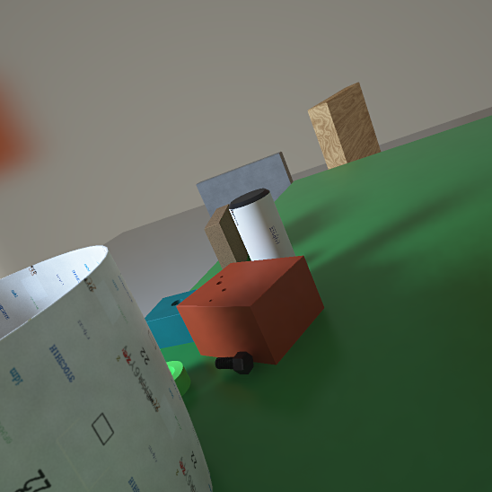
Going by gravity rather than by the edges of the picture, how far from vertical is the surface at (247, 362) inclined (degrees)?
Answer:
About 1°.
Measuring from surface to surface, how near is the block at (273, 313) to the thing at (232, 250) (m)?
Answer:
About 0.122 m.
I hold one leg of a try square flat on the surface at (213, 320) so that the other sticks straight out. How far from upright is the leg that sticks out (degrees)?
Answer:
About 90°.
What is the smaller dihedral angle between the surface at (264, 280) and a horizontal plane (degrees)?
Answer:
About 0°.
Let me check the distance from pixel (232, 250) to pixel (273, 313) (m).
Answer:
About 0.258 m.
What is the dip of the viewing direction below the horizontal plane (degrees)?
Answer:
About 16°.
